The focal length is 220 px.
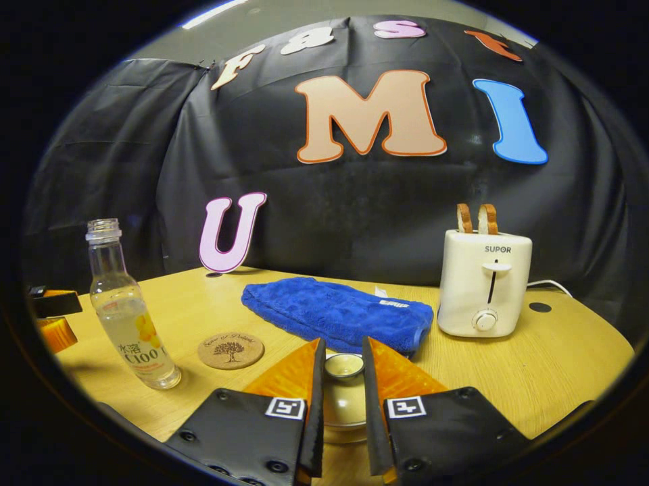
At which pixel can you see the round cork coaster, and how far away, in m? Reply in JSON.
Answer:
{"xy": [230, 349], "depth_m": 0.247}

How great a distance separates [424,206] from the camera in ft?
1.607

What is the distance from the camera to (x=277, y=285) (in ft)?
1.469

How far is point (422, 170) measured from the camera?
0.465 meters

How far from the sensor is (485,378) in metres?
0.150

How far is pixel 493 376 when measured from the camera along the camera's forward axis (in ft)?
0.485

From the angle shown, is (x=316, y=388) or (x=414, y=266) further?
(x=414, y=266)

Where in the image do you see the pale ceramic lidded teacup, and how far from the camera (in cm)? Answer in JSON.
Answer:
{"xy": [343, 403], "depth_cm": 8.8}

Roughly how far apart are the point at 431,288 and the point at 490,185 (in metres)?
0.347

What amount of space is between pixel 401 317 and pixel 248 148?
72.4 centimetres

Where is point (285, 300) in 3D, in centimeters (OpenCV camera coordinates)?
(-7.3, 11.9, 37.9)

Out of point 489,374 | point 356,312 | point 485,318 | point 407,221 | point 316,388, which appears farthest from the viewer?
point 407,221

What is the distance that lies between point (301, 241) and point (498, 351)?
59.5cm

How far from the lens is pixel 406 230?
528 millimetres

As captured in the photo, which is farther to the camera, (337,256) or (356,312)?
(337,256)

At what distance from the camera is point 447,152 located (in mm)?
425

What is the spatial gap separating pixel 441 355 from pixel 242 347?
0.906 ft

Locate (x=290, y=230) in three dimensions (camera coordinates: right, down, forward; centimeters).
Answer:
(-10.7, -4.4, 67.0)

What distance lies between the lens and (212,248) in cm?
73.3

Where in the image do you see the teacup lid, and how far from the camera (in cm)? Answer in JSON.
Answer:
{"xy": [343, 365], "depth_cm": 11.7}
